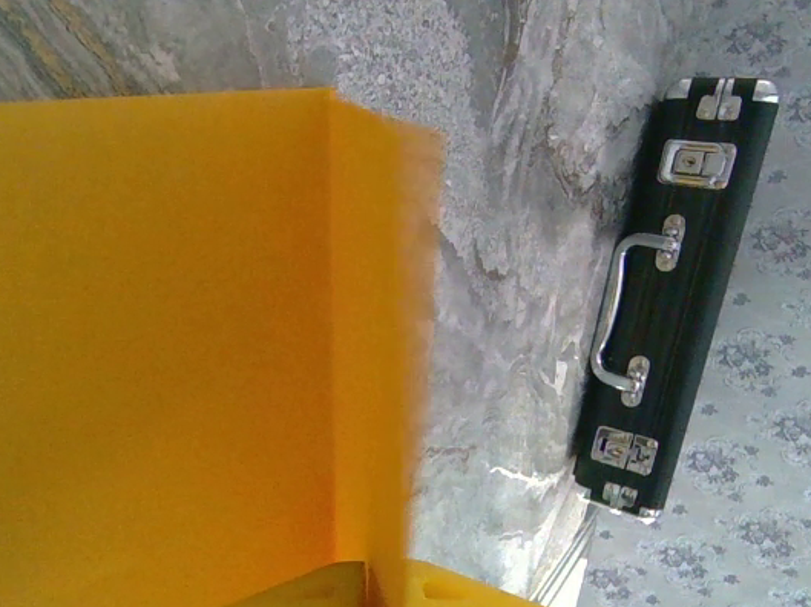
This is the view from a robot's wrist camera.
How big is the black case along its longest side? Roughly is fine.
~29 cm
Quick one: is the black case under 20 cm wide? (Y/N)
Y
